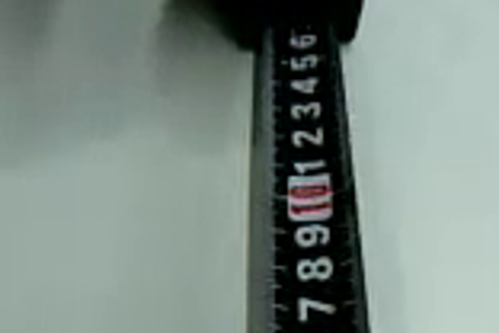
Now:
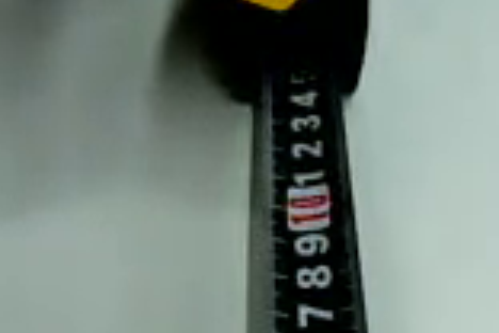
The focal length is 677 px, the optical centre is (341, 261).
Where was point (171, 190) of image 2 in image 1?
[176, 137]
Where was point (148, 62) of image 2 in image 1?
[152, 20]
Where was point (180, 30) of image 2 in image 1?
out of view
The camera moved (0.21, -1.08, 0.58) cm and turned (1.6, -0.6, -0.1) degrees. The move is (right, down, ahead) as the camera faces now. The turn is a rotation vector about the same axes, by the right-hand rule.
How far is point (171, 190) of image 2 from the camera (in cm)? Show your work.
Match in image 1: (176, 137)
Lens distortion: too large to triangulate
Depth by eye ≈ 18.7 cm
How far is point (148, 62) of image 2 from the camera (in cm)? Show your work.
Match in image 1: (152, 20)
Lens distortion: too large to triangulate
Depth by eye ≈ 21.5 cm
